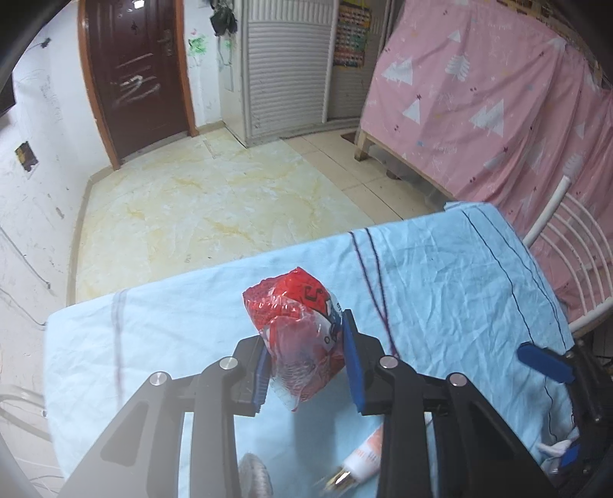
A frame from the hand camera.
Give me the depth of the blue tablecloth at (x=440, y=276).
0.19 m
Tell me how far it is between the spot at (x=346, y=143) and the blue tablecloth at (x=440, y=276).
1.96 m
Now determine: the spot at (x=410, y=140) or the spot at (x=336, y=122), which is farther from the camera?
the spot at (x=336, y=122)
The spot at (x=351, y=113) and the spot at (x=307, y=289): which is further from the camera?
the spot at (x=351, y=113)
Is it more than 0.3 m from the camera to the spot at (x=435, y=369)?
nope
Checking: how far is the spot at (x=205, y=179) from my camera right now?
1.45 m
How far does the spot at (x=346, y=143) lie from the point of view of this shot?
1.84 m
